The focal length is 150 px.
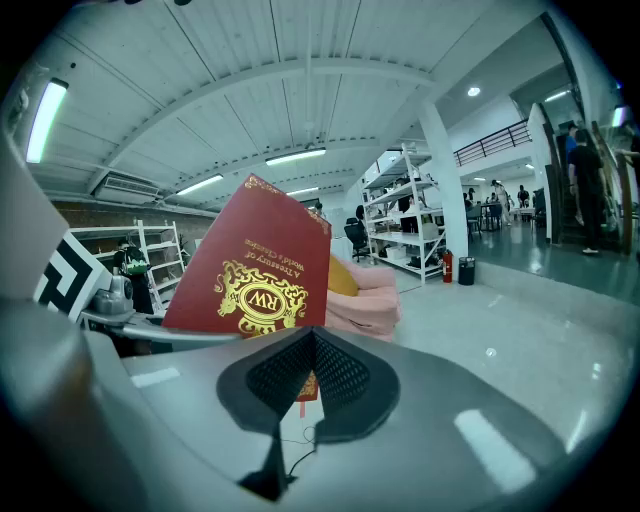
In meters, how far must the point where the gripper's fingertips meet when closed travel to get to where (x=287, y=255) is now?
0.11

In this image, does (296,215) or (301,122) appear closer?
(296,215)

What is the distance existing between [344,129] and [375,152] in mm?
1438

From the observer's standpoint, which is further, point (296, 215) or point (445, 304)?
point (445, 304)

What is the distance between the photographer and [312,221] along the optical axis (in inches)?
9.40

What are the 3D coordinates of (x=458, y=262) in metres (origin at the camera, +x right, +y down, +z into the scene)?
(1.930, 0.129, 1.634)

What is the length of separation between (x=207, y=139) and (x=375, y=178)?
125.61 inches

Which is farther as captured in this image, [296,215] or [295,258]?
[296,215]

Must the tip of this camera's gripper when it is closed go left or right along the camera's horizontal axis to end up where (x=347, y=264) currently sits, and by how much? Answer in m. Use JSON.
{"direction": "right", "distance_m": 0.262}

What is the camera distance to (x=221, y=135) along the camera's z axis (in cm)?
187.1

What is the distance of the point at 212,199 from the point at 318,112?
14.972 ft

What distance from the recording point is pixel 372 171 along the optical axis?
251.10 inches

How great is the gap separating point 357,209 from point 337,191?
3.739 ft

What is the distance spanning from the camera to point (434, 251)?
6.897 feet

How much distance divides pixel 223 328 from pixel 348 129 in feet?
11.41

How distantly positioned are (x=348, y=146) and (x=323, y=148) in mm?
728

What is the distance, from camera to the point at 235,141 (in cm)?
214.1

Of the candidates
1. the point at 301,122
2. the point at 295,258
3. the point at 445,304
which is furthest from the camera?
the point at 301,122

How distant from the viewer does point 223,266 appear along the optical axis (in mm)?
144

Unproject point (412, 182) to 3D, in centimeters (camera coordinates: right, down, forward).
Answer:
(125.7, -94.5, 171.6)

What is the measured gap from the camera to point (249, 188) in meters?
0.19

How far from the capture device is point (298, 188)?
5.02 metres

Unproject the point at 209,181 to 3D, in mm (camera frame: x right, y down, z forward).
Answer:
(-2264, -1494, 2566)

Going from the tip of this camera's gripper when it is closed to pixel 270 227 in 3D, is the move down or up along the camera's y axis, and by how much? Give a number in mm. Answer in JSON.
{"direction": "up", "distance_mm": 87}

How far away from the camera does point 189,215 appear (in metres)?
4.11

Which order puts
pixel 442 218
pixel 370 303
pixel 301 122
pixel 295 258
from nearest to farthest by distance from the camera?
pixel 295 258 → pixel 370 303 → pixel 301 122 → pixel 442 218

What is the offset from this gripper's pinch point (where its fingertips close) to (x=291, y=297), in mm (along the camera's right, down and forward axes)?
(-26, 2, 73)
